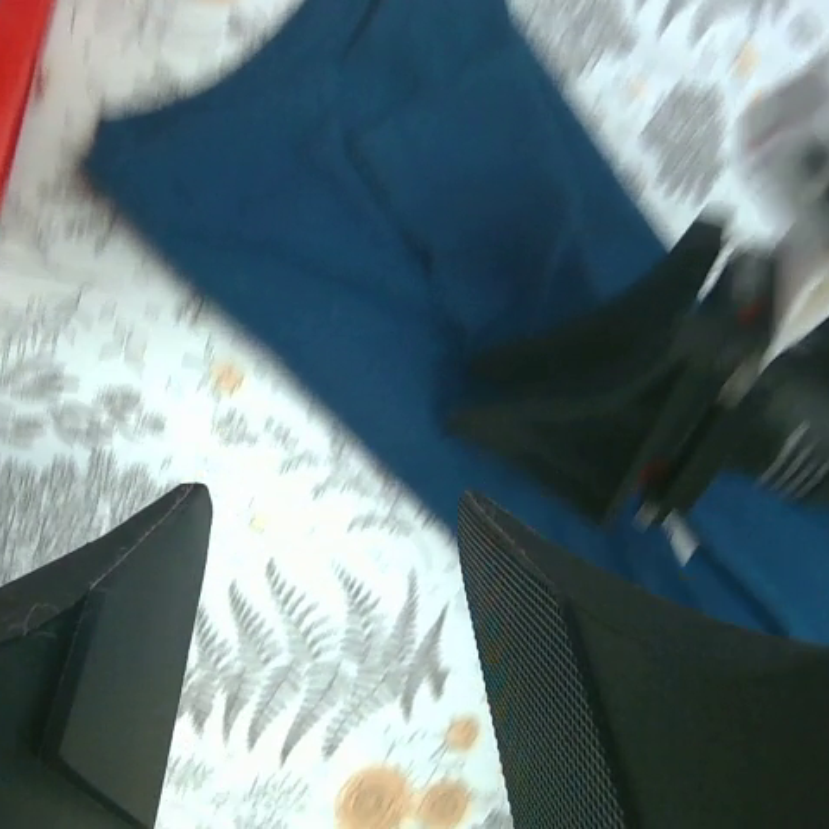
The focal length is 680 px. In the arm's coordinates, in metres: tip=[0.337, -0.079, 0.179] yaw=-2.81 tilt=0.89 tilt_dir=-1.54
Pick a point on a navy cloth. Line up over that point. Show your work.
Navy cloth: at (391, 199)
Going straight down, the gripper lands at: (208, 448)
Offset right in the picture ≈ 0.081 m
Offset up in the picture ≈ 0.112 m
Picture right, in the arm's axes = (cos(yaw), sin(yaw)) = (cos(-2.81), sin(-2.81)) = (-0.946, -0.326)
Picture up, in the arm's axes = (-sin(yaw), cos(yaw)) = (0.326, -0.946)
Move = offset right · picture right + offset up · picture up = 0.081 · (-0.946, -0.326) + 0.112 · (0.326, -0.946) = (-0.040, -0.132) m
Target = tip + move = (0.337, -0.079) + (-0.040, -0.132) = (0.297, -0.211) m
Length of the move = √((-0.040)² + (-0.132)²) = 0.138 m
Lined up already (within 0.02 m)? 0.138 ≥ 0.02, so no
